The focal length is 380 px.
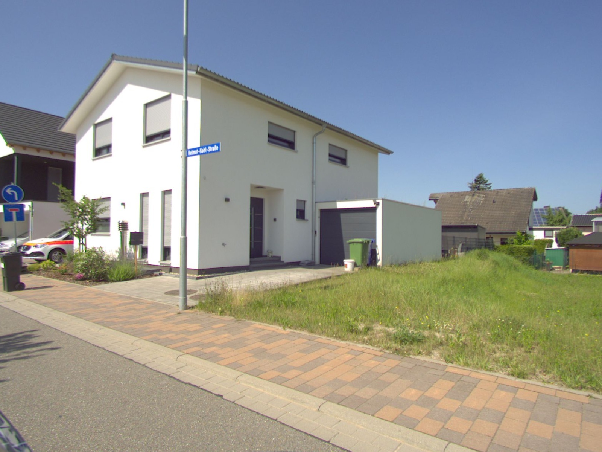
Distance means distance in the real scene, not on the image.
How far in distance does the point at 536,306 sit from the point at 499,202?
42.5m

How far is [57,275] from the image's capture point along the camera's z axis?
38.9 ft

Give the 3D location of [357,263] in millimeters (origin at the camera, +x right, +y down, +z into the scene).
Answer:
(1905, 1248, 12840)

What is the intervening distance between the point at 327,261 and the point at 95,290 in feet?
28.7

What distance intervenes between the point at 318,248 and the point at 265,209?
2.74 metres

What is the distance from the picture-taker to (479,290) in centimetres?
1298

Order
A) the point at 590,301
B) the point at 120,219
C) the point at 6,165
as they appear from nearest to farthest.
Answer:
the point at 120,219, the point at 590,301, the point at 6,165

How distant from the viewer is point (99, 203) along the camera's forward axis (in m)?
14.9

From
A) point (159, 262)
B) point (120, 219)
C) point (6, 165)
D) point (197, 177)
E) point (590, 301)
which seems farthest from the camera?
point (6, 165)

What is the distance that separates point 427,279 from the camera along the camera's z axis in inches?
445

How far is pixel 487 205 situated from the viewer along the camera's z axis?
5162 cm

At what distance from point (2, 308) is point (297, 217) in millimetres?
9563

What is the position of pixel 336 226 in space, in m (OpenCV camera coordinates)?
(1.39, 0.02, 15.00)

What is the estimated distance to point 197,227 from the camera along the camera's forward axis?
425 inches

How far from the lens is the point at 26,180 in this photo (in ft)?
80.4

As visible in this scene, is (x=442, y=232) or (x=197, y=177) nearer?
(x=197, y=177)

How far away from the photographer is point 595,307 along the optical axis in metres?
13.8

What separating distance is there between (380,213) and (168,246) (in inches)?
293

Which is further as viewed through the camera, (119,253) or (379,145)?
(379,145)

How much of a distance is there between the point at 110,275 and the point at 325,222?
8.21 meters

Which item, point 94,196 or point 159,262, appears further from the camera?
point 94,196

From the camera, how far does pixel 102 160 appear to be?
1459 cm

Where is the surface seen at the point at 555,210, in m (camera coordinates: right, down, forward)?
(49.82, -2.94, 75.65)
